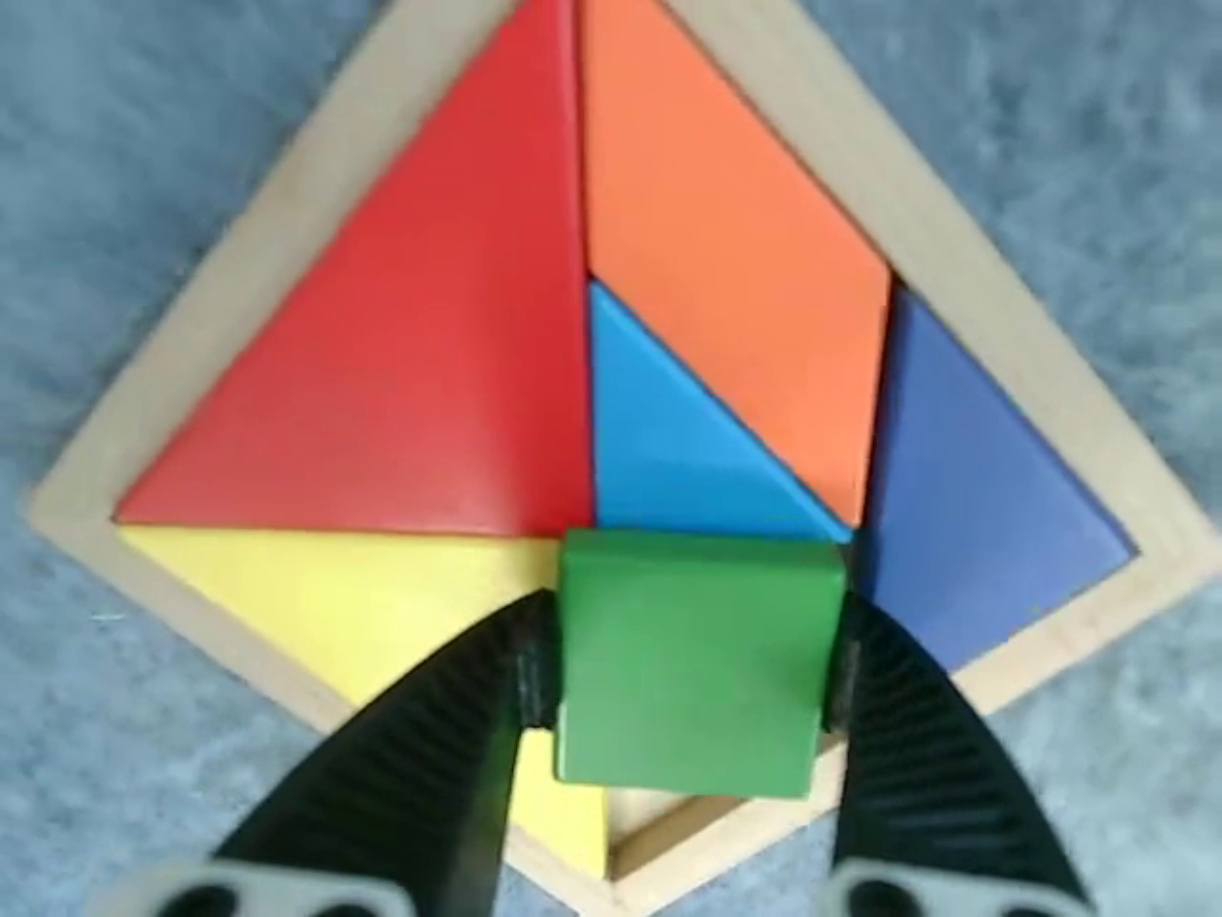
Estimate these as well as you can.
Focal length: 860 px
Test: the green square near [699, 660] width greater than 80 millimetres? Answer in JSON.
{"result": false}
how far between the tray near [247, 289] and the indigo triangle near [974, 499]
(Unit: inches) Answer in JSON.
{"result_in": 3.8}
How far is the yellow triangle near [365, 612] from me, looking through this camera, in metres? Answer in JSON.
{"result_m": 0.128}
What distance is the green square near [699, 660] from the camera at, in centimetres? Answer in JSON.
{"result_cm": 11.3}
